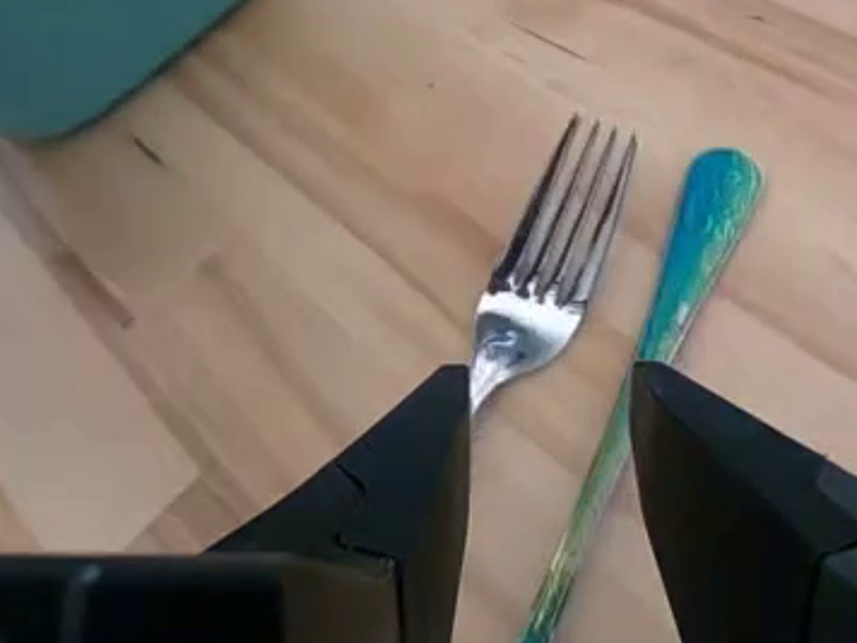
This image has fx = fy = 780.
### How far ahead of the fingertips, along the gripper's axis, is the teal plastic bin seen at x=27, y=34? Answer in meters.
0.137m.

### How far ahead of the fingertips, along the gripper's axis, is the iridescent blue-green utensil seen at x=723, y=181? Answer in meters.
0.106m.

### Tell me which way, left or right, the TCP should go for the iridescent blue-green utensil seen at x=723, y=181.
Right.

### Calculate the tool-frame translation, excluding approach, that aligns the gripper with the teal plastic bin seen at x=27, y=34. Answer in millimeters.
Left by 144mm, then up by 37mm.

